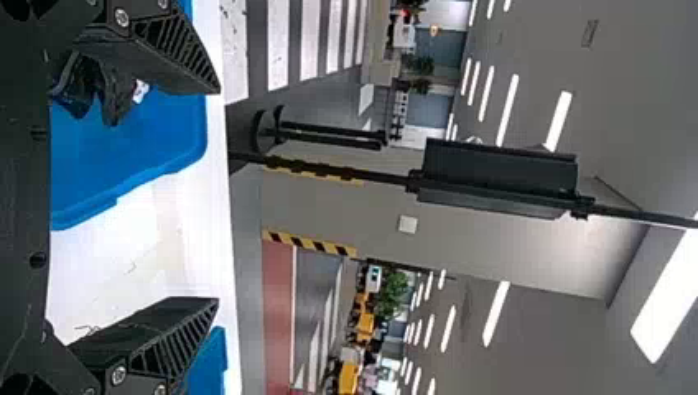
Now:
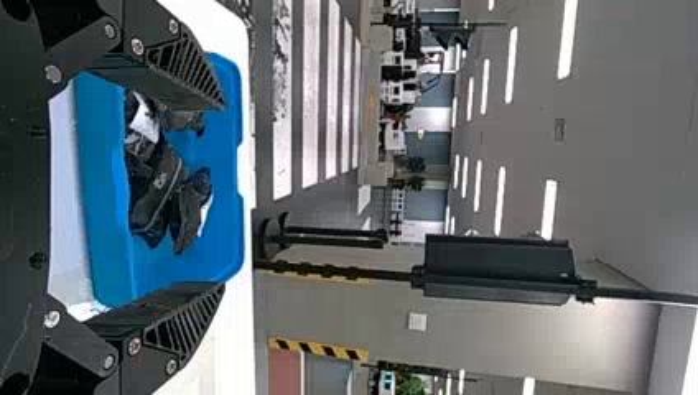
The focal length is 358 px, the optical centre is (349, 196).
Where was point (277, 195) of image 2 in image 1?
[272, 85]
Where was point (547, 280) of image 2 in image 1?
[546, 194]
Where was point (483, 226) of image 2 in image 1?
[485, 136]
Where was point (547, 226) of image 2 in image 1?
[552, 140]
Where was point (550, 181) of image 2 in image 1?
[565, 93]
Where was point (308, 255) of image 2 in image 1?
[303, 153]
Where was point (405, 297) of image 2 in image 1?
[398, 200]
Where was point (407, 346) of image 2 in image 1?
[396, 246]
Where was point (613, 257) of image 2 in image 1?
[613, 176]
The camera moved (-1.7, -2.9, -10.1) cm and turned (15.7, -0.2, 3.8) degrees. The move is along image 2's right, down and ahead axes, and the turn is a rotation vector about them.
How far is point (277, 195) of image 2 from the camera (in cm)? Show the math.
Same point in image 1: (272, 85)
Lens distortion: small
With the camera's turn undone = (272, 85) rotated by (-15.7, 0.2, -3.8) degrees = (273, 191)
Parallax in x = 273 − 277 = -4 px, too small to triangulate
Depth by eye ≈ 291.1 cm
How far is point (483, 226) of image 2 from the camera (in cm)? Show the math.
Same point in image 1: (485, 136)
Lens distortion: small
With the camera's turn undone = (485, 136) rotated by (-15.7, 0.2, -3.8) degrees = (484, 226)
Parallax in x = 484 − 483 = 1 px, too small to triangulate
Depth by eye ≈ 770.1 cm
